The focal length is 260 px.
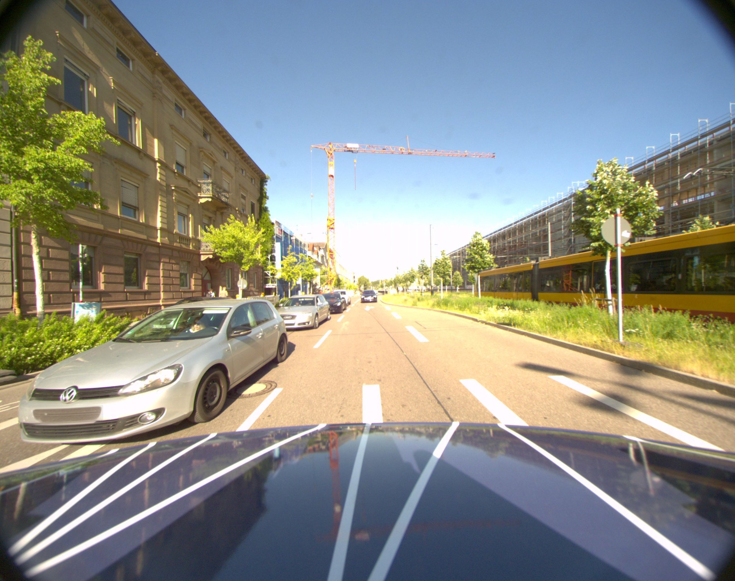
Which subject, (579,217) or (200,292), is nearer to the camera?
(579,217)

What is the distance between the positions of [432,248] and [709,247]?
25503 millimetres

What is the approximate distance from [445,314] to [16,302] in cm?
1747

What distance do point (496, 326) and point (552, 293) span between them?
8936 mm

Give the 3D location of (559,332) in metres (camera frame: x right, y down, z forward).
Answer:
(5.54, 1.14, 7.50)

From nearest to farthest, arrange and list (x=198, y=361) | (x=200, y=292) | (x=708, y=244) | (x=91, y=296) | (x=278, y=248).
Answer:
(x=198, y=361)
(x=708, y=244)
(x=91, y=296)
(x=200, y=292)
(x=278, y=248)

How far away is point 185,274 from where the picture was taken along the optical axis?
1724 centimetres

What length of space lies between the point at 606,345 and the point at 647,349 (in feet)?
4.37

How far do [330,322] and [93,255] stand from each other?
10.9m

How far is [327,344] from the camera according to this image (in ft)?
26.6

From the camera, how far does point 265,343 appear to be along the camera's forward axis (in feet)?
15.6

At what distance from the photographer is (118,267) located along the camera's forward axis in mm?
12507

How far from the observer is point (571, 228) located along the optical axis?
9127 mm

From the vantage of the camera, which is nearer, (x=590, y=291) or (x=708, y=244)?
(x=708, y=244)

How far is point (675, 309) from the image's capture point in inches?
359

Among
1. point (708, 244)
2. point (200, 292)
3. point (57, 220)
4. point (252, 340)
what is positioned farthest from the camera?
point (200, 292)

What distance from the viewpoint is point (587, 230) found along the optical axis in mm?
8854

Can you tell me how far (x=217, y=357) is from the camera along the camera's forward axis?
3486mm

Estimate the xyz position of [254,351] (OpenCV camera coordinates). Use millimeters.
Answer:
(-1953, 984, 4400)

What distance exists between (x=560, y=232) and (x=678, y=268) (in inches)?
2306

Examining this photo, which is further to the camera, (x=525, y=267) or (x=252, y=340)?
(x=525, y=267)

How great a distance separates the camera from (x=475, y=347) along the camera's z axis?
7.03 m

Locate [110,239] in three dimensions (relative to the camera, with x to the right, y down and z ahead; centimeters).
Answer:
(-1216, -253, 1215)
